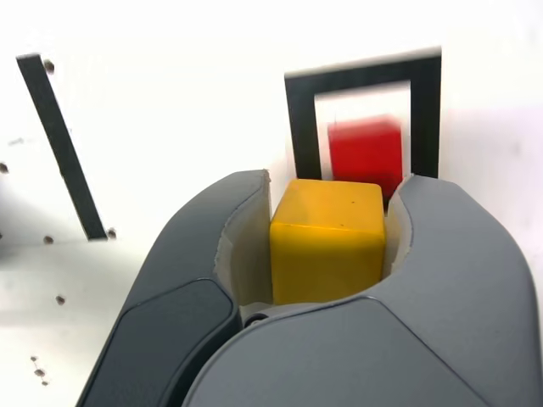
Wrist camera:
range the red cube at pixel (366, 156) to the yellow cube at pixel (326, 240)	9 cm
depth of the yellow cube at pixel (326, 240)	12 cm
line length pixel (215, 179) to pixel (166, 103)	6 cm
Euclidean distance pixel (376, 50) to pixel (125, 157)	19 cm
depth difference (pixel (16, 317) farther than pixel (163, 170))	8 cm
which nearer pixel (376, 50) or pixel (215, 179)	pixel (376, 50)
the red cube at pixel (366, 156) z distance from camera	19 cm
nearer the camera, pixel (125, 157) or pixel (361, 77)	pixel (361, 77)
